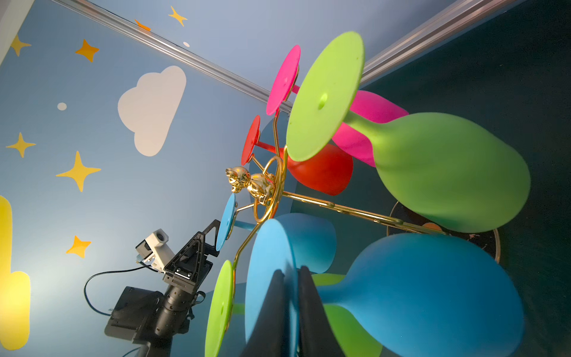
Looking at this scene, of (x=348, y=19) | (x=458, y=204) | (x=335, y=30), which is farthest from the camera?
(x=335, y=30)

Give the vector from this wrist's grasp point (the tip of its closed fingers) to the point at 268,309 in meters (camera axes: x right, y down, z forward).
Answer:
(-0.005, -0.004, -0.026)

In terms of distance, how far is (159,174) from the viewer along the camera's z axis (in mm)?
690

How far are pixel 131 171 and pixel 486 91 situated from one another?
35.58 inches

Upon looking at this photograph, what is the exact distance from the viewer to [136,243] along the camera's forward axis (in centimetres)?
65.8

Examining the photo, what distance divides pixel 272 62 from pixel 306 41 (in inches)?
6.02

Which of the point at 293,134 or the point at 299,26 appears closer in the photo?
the point at 293,134

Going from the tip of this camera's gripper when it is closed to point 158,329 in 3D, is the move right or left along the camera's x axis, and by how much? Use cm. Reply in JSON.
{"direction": "left", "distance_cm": 24.3}

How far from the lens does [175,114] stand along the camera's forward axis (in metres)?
0.72

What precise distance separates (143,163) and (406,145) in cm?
77.9

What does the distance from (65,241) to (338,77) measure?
2.856ft

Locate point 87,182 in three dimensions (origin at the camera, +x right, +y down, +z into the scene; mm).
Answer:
(-612, 56, 615)

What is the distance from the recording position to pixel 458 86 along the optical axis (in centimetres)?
35.4

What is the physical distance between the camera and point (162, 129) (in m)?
0.70

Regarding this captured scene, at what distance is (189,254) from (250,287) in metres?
0.31

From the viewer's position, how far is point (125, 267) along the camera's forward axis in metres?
0.65

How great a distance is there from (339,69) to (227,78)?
29.14 inches

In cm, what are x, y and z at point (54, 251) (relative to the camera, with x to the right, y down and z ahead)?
(-67.2, 23.8, 58.0)

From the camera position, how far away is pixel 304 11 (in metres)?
0.44

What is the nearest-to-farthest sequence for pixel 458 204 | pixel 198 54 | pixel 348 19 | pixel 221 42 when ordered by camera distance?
pixel 458 204 → pixel 348 19 → pixel 221 42 → pixel 198 54

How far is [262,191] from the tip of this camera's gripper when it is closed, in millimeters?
113

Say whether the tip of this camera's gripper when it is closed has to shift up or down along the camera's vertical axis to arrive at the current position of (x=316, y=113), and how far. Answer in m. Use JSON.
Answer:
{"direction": "up", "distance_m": 0.080}

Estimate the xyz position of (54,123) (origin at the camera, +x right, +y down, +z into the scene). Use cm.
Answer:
(-68.6, -11.0, 58.9)

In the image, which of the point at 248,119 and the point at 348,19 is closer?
the point at 348,19

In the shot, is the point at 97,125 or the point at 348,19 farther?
the point at 97,125

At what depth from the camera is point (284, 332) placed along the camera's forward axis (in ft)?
0.23

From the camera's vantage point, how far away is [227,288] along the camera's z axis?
0.17 m
